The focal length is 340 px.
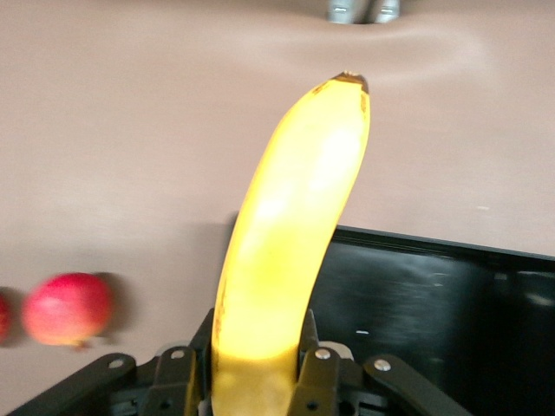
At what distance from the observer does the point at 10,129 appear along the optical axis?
423 mm

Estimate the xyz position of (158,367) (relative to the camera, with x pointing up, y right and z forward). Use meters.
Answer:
(-0.050, -0.039, 0.108)

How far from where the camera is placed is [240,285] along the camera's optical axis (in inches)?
4.81

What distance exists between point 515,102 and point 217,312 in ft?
1.51

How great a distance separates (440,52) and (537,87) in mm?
126

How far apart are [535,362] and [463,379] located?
0.08 m

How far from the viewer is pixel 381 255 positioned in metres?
0.40

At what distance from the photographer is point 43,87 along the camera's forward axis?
425 millimetres

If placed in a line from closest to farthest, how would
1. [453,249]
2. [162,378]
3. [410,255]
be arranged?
[162,378]
[453,249]
[410,255]

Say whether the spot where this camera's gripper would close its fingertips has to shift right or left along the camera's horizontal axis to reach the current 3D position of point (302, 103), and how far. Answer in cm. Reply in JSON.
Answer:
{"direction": "right", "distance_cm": 1.9}

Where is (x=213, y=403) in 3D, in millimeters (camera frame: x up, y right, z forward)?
(-71, -25, 124)

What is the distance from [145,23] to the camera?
0.43m

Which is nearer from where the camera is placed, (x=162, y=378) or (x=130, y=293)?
(x=162, y=378)

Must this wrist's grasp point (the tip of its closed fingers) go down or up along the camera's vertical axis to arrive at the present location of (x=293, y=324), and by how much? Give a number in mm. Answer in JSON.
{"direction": "up", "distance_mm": 20}

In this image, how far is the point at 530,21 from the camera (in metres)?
0.42

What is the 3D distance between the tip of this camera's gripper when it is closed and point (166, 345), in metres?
0.29

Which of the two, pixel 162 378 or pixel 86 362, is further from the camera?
pixel 86 362

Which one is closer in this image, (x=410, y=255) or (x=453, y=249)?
(x=453, y=249)

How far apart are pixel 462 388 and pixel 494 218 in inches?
8.08

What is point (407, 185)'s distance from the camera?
0.41 m

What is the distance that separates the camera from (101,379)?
0.10 metres

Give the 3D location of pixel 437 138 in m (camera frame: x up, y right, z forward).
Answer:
(0.091, 0.194, 0.412)

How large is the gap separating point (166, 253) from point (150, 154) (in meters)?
0.12

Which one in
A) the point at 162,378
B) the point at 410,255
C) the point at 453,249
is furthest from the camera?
the point at 410,255

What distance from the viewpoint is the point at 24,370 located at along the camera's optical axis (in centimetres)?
40.5

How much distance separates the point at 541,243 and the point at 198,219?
1.368 feet

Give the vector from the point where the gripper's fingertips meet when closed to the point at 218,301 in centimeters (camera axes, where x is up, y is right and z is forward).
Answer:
(2.8, -1.3, -3.6)
